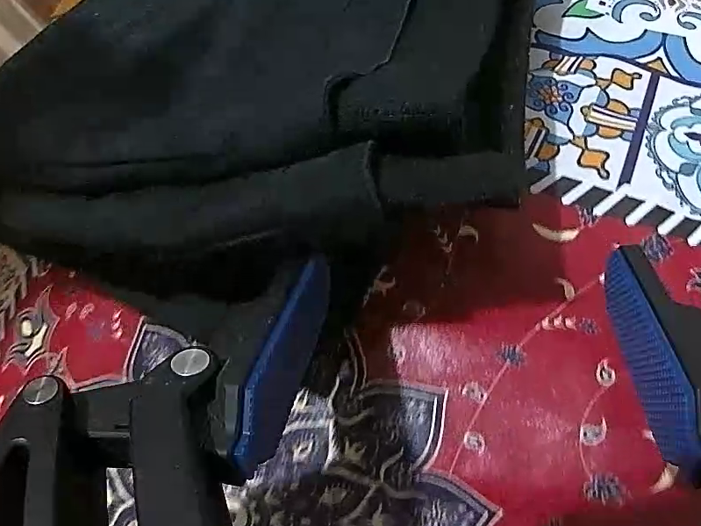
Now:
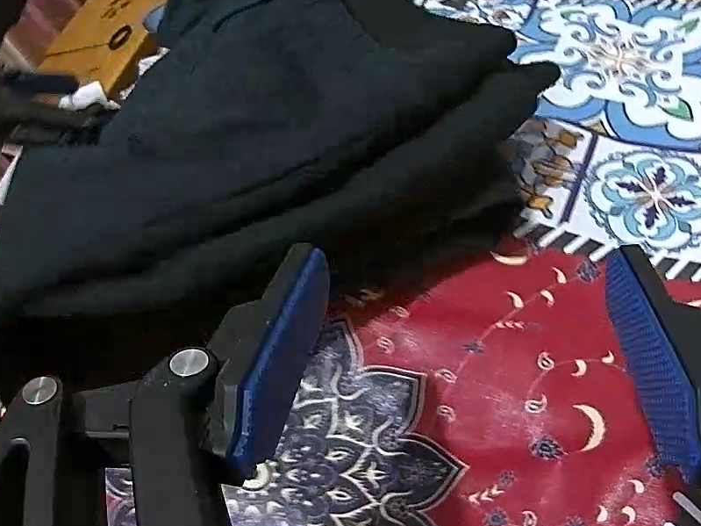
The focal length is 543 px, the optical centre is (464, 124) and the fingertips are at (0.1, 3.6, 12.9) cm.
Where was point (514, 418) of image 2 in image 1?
[563, 449]
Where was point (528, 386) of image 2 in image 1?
[583, 407]
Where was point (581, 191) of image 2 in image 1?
[643, 144]
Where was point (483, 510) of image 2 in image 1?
out of view
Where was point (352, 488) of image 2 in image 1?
out of view
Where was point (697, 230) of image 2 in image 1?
out of view
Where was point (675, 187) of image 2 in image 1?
out of view
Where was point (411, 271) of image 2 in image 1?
[432, 253]
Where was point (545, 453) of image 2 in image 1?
[603, 495]
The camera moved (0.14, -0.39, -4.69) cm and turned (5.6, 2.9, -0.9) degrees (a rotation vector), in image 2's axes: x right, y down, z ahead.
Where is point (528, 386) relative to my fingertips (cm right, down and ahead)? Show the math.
In image 1: (583, 407)
Lens distortion: noticeable, but triangulation still works here
Corrected for the turn = (583, 407) rotated by (-5.6, -2.9, 0.9) degrees = (555, 477)
Shift in y = 477 - 386 = 91 px
Pixels from centre = 477 - 124 = 353 px
Depth = (focal length * move down - pixels from centre * move ahead) / shift = (543 * (-0.39) - 353 * (-4.69)) / 91 = (-211.77 - (-1655.57)) / 91 = 1443.8 / 91 = 15.9 cm
Right of the camera ~ 2.1 cm
Down from the camera ~ 8.4 cm
Offset = (right, down, depth) - fingertips = (2.1, 8.4, 15.9) - (0.1, 3.6, 12.9) = (2.0, 4.8, 3.0) cm
Is that point where the fingertips would close? no
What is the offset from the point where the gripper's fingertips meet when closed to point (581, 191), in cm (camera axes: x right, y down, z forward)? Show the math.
In image 1: (643, 144)
Lens distortion: too large to triangulate
Estimated depth ~ 22.2 cm
Right of the camera = (x - centre x) * depth / focal length = (581 - 464) * 22.2 / 543 = 4.8 cm
Down from the camera = (y - centre y) * depth / focal length = (191 - 124) * 22.2 / 543 = 2.7 cm
Offset = (right, down, depth) - fingertips = (4.8, 2.7, 22.2) - (0.1, 3.6, 12.9) = (4.7, -0.9, 9.3) cm
Is that point where the fingertips would close? no
